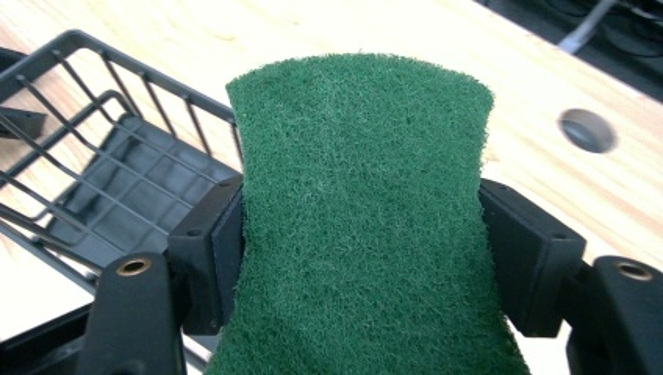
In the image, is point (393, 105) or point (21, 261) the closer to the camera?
point (393, 105)

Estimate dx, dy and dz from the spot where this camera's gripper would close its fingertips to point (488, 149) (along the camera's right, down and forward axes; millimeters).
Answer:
(124, -41, 171)

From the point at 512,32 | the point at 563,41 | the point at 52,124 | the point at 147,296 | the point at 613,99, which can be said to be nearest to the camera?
the point at 147,296

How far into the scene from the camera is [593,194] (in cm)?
27.1

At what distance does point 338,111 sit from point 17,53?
1.038 ft

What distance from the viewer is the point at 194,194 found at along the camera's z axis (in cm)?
21.2

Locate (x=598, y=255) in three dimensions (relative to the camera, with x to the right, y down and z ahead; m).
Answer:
(0.194, 0.049, 0.244)

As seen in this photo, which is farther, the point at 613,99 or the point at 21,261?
the point at 613,99

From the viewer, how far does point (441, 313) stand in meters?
0.071

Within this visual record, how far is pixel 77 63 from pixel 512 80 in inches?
15.57

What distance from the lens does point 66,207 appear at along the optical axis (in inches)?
7.99

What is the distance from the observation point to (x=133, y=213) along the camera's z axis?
0.200 meters

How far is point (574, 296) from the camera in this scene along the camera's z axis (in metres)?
0.065

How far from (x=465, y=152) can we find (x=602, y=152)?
302mm

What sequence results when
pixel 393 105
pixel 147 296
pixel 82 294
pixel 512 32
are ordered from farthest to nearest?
1. pixel 512 32
2. pixel 82 294
3. pixel 393 105
4. pixel 147 296

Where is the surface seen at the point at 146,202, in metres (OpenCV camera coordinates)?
(-0.112, 0.008, 0.206)

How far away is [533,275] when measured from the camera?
0.223 feet

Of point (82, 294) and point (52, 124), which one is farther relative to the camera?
point (52, 124)

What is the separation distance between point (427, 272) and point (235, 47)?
0.303 metres

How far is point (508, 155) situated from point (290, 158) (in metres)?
0.259

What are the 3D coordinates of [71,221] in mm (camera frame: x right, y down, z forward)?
(-143, 18, 186)

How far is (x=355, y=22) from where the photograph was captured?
0.343m

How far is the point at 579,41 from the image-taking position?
1324 millimetres

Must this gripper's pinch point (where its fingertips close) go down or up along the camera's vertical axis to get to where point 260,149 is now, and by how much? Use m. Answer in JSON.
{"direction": "up", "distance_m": 0.017}

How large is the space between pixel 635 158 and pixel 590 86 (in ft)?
0.277

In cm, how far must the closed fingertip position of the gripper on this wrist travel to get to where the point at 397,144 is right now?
3.8

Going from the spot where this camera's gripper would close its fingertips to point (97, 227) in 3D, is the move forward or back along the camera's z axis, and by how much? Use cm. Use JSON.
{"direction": "forward", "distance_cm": 8.4}
